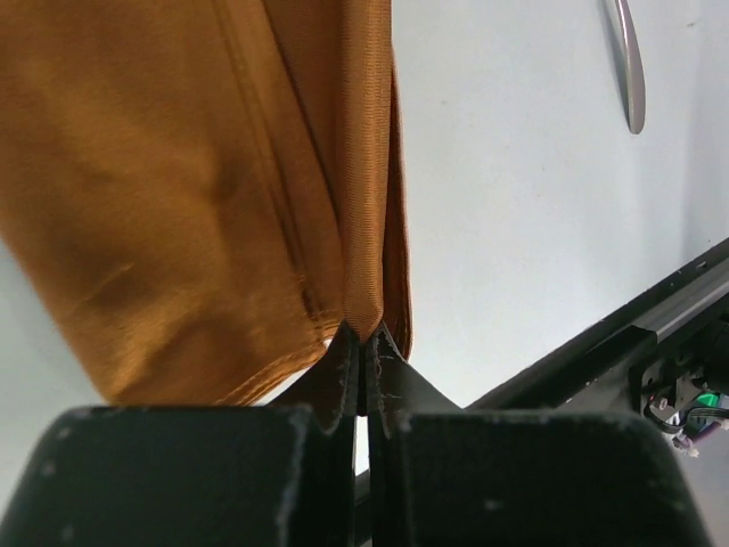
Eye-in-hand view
depth reading for the point at 428,120: 18.9 centimeters
depth reading for the point at 121,32: 13.2 centimeters
depth reading for the point at 653,443: 3.1 centimeters
depth reading for the point at 117,401: 15.3 centimeters
depth reading for the point at 202,456: 3.0 centimeters
